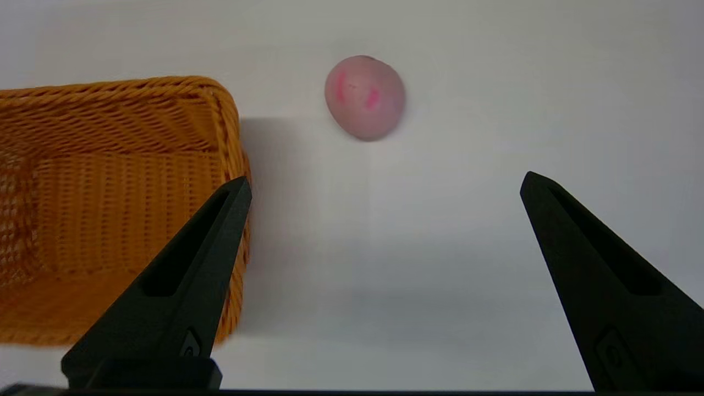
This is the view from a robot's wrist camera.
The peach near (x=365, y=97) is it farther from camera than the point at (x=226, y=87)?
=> No.
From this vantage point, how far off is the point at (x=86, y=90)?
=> It's about 26.6 centimetres away.
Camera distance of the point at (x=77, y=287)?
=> Depth: 32.6 centimetres.
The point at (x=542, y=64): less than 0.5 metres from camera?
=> Yes.
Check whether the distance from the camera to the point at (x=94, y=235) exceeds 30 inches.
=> No.
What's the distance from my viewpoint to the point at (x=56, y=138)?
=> It's 32.4 centimetres away.
